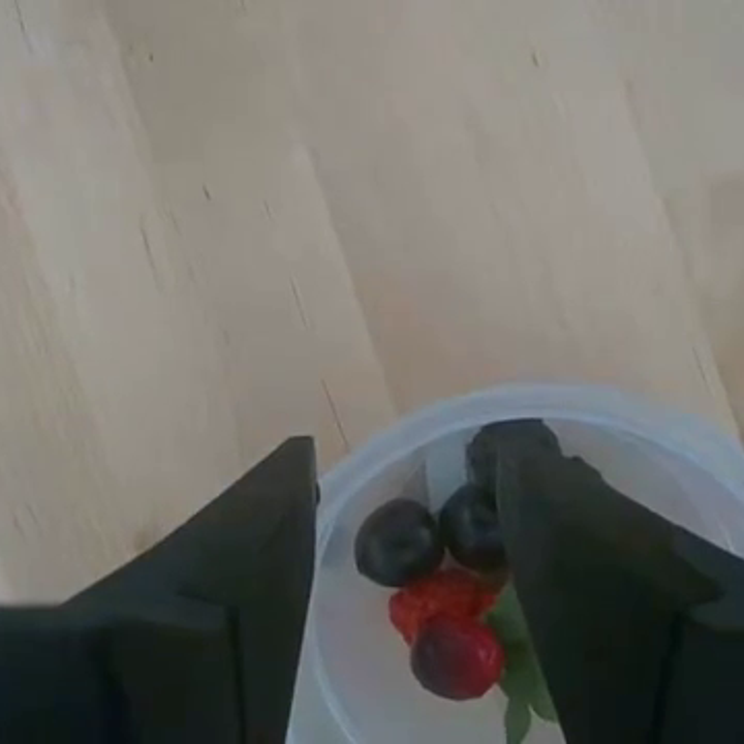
gripper to the small red fruit seen at (x=449, y=592) move?? left right up down fwd back
Round it.
=> right by 1 cm, down by 6 cm, forward by 5 cm
